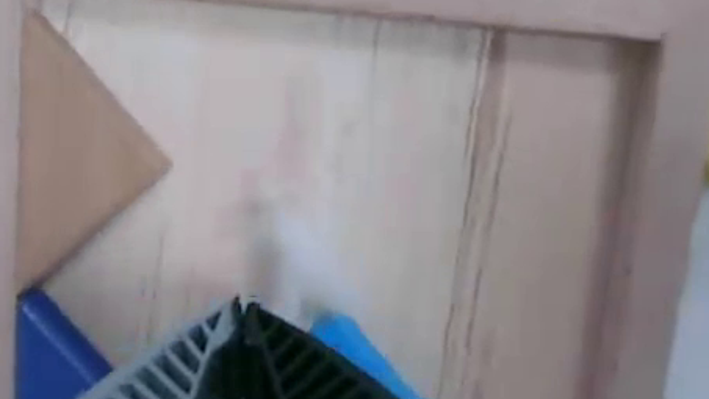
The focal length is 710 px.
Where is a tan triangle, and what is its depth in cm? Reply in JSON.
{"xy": [88, 157], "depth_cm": 13.6}
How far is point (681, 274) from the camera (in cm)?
13.1
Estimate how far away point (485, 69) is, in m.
0.130
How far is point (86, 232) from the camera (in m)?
0.138
